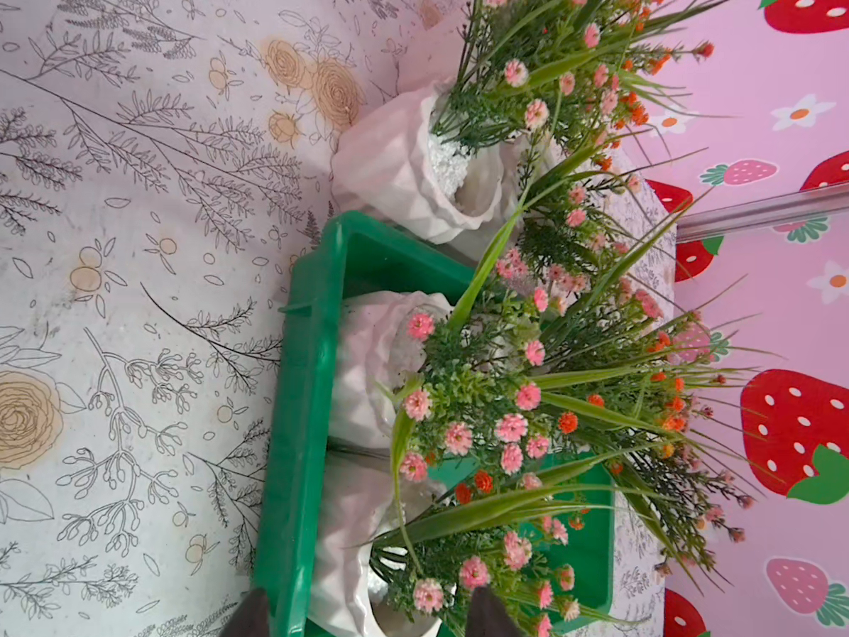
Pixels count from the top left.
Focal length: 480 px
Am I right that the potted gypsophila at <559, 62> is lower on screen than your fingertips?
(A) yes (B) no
B
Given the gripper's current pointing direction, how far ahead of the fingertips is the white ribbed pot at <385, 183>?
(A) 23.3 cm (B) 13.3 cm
A
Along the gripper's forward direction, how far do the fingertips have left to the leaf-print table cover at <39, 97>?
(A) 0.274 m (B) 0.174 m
B
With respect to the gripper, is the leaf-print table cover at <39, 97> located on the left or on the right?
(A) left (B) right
A
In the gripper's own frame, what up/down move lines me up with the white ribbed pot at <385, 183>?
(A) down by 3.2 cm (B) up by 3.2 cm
B
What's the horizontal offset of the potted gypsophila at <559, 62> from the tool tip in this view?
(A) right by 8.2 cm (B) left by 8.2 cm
A
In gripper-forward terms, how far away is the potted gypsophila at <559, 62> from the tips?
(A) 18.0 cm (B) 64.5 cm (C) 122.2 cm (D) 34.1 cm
A
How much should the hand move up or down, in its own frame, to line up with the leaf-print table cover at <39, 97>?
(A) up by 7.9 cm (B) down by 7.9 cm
A
